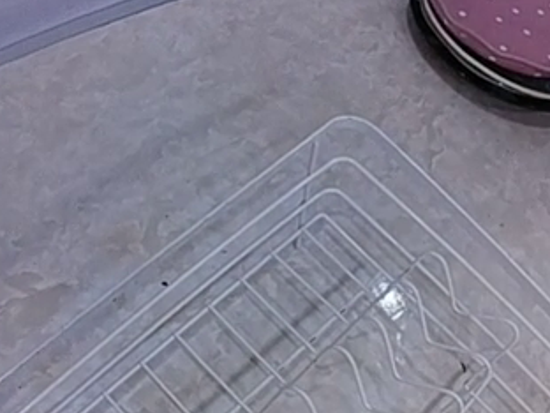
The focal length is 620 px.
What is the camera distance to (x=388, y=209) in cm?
49.6

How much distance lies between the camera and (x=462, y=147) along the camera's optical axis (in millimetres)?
543

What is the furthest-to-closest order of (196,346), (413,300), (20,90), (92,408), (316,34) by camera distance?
(316,34), (20,90), (413,300), (196,346), (92,408)

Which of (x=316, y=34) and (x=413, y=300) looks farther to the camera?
(x=316, y=34)

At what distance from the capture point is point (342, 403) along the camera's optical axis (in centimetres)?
40.8

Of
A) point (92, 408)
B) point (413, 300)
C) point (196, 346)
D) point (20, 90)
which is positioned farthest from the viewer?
point (20, 90)

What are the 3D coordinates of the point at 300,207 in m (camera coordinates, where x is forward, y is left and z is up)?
(0.481, -0.020, -0.001)

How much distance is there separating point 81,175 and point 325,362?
0.23 meters

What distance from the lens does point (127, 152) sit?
0.48m

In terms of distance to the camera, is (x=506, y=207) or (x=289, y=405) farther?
(x=506, y=207)

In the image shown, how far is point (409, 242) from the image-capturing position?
483 mm

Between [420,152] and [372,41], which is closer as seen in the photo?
[420,152]

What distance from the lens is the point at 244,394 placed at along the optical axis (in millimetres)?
402

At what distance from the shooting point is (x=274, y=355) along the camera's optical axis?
1.373 ft

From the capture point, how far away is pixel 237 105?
1.716 feet

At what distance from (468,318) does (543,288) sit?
0.268 ft

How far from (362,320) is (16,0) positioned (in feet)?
1.33

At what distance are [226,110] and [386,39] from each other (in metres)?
0.19

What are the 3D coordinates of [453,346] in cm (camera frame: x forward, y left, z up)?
(44.3, -13.3, -10.4)

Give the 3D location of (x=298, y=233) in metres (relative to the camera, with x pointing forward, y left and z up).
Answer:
(0.470, -0.018, -0.021)

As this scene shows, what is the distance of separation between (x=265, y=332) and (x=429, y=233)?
0.16 m

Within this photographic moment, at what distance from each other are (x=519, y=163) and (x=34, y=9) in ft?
1.54

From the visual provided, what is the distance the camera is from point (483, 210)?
0.51m
